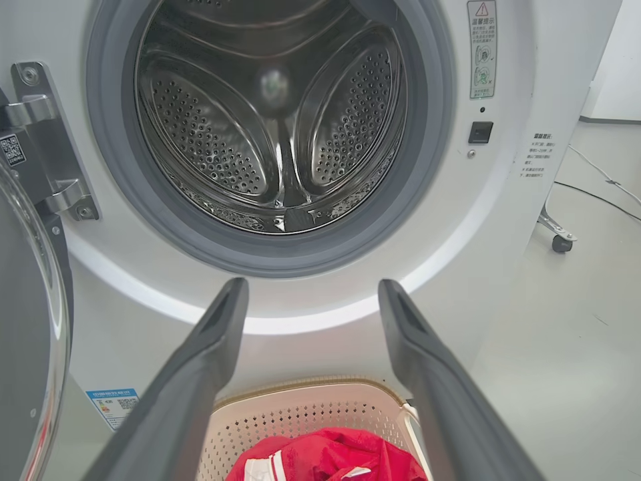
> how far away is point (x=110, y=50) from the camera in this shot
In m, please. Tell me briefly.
Depth: 0.241 m.
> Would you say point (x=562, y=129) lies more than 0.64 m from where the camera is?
no
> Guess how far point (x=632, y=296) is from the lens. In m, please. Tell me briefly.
Looks like 0.823 m.
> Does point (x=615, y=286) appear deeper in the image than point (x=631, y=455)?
yes
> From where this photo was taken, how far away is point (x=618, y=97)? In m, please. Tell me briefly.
Approximately 2.685 m.
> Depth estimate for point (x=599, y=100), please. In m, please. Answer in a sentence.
It's roughly 2.694 m from the lens.
